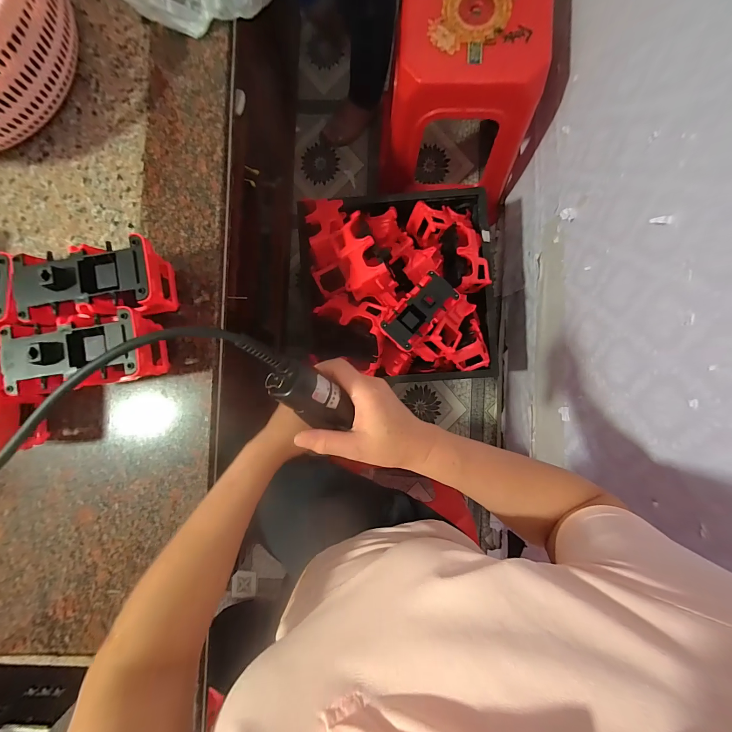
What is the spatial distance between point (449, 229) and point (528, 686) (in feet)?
2.523

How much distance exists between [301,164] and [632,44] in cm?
95.1

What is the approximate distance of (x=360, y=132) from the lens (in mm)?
1119

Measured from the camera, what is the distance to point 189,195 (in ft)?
1.514

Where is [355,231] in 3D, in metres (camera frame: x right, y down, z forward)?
(-0.020, -0.261, 0.631)

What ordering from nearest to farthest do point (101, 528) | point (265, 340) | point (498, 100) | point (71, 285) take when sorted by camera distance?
point (71, 285) < point (101, 528) < point (498, 100) < point (265, 340)

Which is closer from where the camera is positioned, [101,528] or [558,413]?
[101,528]

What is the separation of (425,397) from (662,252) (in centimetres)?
73.2

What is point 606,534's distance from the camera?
0.242 m

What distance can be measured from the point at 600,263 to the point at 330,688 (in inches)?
27.42

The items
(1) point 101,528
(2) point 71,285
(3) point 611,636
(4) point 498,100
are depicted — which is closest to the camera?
(3) point 611,636

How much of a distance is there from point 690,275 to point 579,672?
1.538 feet

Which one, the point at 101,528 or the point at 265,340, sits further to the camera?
the point at 265,340

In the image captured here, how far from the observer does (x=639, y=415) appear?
475 mm

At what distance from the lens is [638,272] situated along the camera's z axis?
0.487m

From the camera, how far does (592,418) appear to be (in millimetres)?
588

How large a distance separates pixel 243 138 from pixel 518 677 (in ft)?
3.009

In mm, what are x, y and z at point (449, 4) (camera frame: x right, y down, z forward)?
(164, -710, 636)

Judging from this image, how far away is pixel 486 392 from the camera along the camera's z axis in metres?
1.076

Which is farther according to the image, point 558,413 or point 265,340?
point 265,340

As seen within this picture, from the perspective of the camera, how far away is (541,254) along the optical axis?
0.809 meters

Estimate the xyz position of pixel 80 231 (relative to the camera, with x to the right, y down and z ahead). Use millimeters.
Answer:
(-409, -193, 464)

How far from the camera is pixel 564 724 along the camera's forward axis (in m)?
0.144
